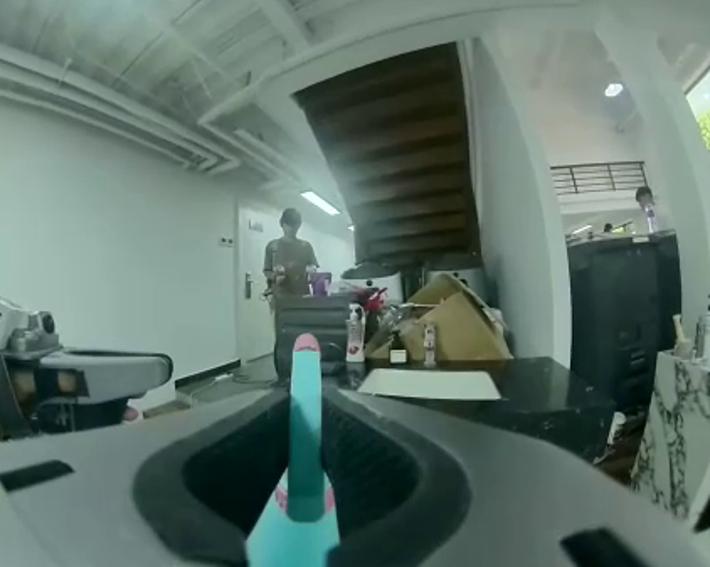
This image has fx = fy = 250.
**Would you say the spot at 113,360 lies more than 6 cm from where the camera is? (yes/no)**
yes

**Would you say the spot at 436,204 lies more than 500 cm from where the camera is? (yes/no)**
no

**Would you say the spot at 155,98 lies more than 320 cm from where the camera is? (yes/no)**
no

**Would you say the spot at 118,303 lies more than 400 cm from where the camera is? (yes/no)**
no

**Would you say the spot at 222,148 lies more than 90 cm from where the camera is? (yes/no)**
yes

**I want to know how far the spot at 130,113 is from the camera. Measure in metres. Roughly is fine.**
1.22

